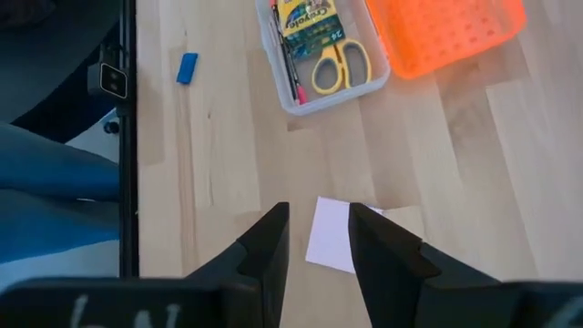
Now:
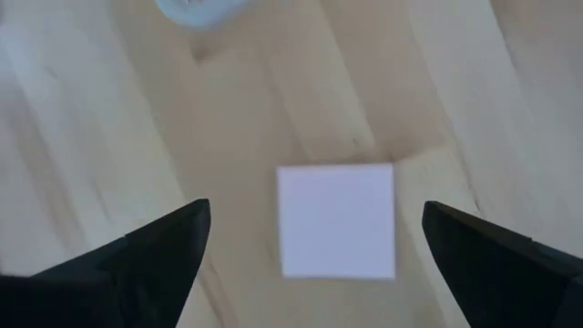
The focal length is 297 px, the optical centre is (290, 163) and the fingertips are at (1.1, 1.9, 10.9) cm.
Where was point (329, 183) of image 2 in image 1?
[344, 212]
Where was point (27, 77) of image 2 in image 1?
[194, 116]
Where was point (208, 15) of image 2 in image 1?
[303, 111]
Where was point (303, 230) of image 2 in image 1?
[323, 236]
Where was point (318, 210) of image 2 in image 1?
[334, 226]
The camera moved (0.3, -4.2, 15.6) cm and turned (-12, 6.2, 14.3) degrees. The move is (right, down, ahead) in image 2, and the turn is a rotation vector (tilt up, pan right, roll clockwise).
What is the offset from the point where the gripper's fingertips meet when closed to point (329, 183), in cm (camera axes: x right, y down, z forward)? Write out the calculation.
Match in image 1: (344, 212)
Lens distortion: small
Corrected for the turn = (344, 212) rotated by (12, -6.2, -14.3) degrees = (314, 139)
Disparity in y = 139 - 183 = -44 px
Pixels from centre = 139 - 163 = -24 px
Depth = (focal length * move down - pixels from centre * move ahead) / disparity = (297 * (-4.2) - (-24) * 15.6) / (-44) = (-1247.4 - (-374.4)) / (-44) = -873 / (-44) = 19.8 cm
Right of the camera = (x - centre x) * depth / focal length = (329 - 290) * 19.8 / 297 = 2.6 cm
Down from the camera = (y - centre y) * depth / focal length = (183 - 163) * 19.8 / 297 = 1.3 cm
From the fingertips = (right, down, depth) - fingertips = (2.6, 1.3, 19.8) - (1.1, 1.9, 10.9) = (1.5, -0.6, 8.9) cm
Would the fingertips close on that exact spot? no
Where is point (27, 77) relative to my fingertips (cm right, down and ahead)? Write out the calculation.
Match in image 1: (194, 116)
Lens distortion: small
Corrected for the turn = (194, 116) rotated by (12, -6.2, -14.3) degrees = (134, 79)
Disparity in x = 134 - 27 = 107 px
Pixels from centre = 134 - 290 = -156 px
Depth = (focal length * move right - pixels from centre * move ahead) / disparity = (297 * 0.3 - (-156) * 15.6) / 107 = (89.1 - (-2433.6)) / 107 = 2522.7 / 107 = 23.6 cm
Right of the camera ~ -21.2 cm
Down from the camera ~ -6.9 cm
From the fingertips = (right, down, depth) - fingertips = (-21.2, -6.9, 23.6) - (1.1, 1.9, 10.9) = (-22.3, -8.8, 12.7) cm
Would the fingertips close on that exact spot? no
